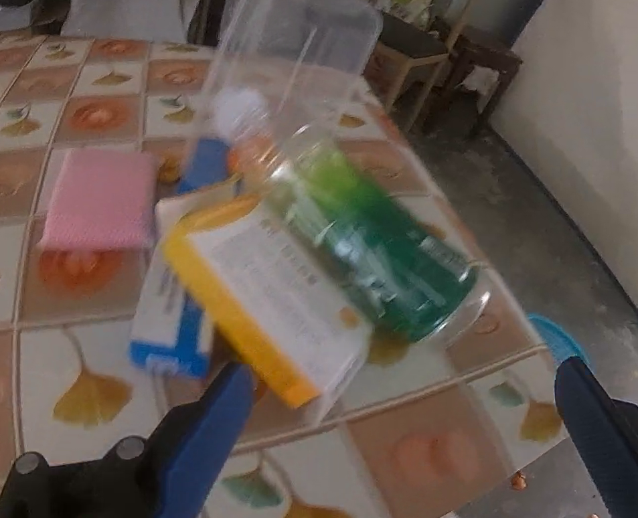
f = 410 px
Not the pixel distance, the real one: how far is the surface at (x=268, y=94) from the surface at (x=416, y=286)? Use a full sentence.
The 3D distance between the surface at (x=268, y=94) and the surface at (x=416, y=286) comes to 173 mm.
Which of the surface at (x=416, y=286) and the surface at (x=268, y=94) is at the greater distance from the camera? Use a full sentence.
For the surface at (x=416, y=286) versus the surface at (x=268, y=94), the deeper object is the surface at (x=268, y=94).
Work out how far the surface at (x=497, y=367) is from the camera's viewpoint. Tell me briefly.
The surface at (x=497, y=367) sits 293 mm from the camera.
